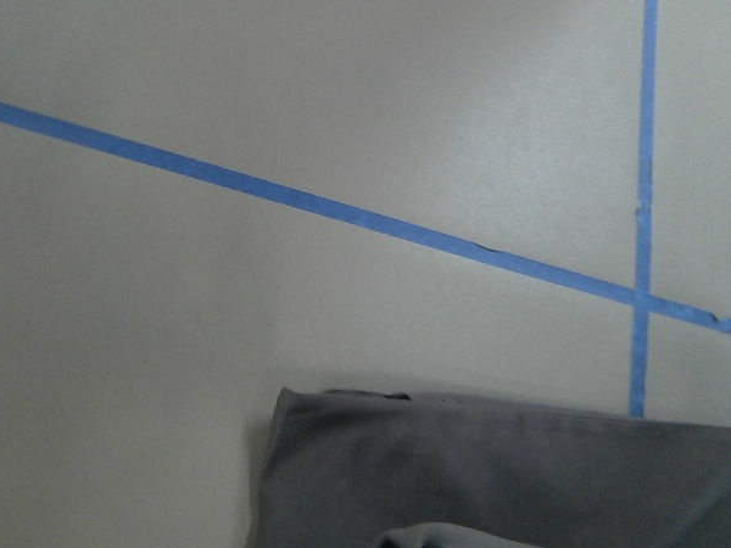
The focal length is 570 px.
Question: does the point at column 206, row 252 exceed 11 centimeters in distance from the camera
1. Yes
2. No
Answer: 1

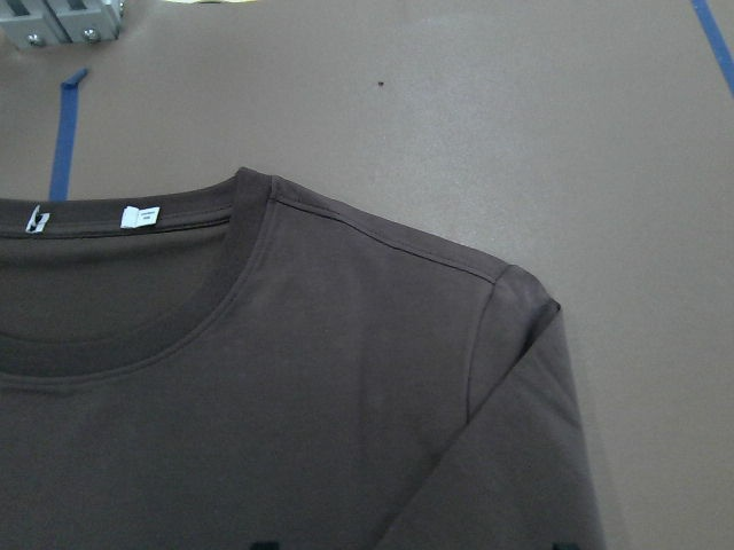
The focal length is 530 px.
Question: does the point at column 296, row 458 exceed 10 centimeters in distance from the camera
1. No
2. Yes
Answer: 2

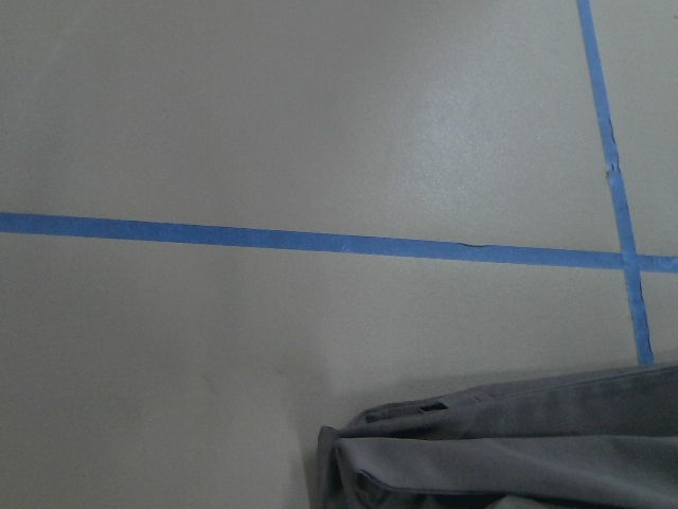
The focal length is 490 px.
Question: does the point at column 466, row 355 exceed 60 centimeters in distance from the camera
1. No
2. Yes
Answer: 1

